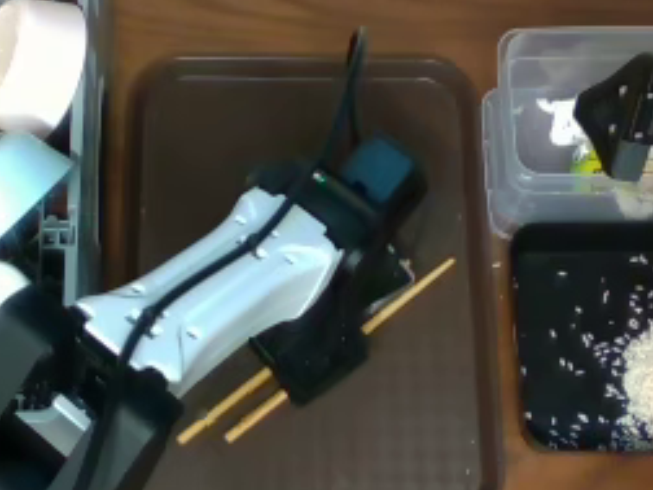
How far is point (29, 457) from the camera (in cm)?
53.1
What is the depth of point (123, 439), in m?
0.493
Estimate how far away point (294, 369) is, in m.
0.826
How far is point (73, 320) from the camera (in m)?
0.516
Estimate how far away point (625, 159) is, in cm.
63.6
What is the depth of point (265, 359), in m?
0.836
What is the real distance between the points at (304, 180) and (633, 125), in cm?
17.7
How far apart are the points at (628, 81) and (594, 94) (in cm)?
4.4
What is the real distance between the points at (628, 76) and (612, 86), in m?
0.021
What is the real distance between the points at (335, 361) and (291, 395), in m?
0.041
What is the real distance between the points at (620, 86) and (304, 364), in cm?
28.6
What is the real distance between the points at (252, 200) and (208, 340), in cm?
11.4
